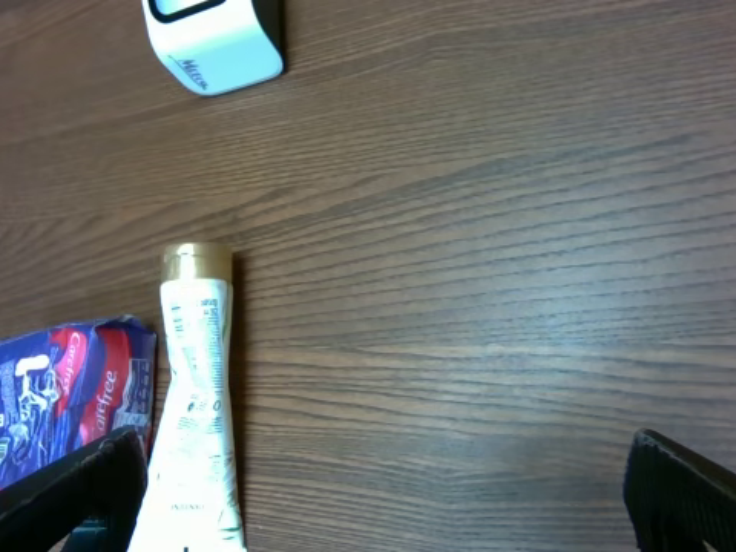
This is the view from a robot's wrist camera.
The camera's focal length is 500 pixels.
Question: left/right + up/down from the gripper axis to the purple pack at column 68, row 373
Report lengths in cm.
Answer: 21.1 cm left; 12.6 cm down.

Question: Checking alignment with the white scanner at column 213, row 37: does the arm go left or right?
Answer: Left.

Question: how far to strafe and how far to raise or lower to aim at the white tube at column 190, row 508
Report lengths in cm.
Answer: 12.1 cm left; 19.1 cm down.

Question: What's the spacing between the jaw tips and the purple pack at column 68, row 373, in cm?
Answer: 31.6 cm.

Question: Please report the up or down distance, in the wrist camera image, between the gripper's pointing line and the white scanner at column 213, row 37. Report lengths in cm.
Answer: 7.8 cm up.

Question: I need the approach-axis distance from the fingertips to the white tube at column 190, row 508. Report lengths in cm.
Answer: 14.8 cm.

